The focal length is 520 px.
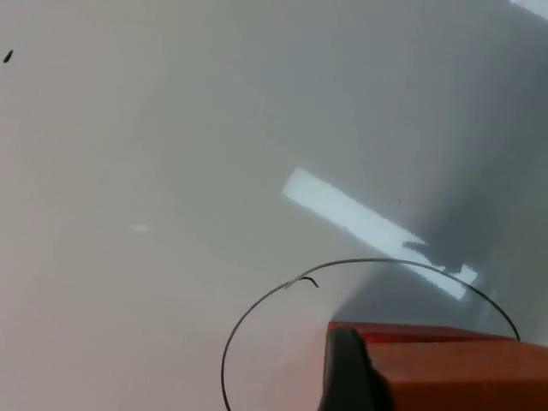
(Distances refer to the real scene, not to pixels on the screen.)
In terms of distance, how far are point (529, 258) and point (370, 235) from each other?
0.069 metres

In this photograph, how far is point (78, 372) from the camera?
0.669 feet

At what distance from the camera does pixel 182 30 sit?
22.8 cm

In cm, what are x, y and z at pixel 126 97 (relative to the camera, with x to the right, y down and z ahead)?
(-6.3, -4.9, 22.1)

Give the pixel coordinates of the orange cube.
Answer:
(455,372)

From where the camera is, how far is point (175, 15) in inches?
9.00

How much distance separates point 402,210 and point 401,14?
0.291ft

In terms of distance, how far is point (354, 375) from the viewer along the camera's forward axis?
8.9cm

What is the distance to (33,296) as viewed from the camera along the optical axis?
207 millimetres

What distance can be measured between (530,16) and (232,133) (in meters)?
0.148

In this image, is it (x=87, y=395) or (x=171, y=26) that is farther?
(x=171, y=26)

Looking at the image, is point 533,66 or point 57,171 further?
point 533,66

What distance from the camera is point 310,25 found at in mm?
232

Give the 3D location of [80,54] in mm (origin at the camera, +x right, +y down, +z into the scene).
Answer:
(-83, -68, 223)

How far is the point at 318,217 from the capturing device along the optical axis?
21.9 centimetres

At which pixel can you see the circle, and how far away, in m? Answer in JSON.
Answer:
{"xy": [256, 318], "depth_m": 0.211}

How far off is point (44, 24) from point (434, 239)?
18.8 centimetres

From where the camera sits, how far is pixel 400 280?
0.218 metres
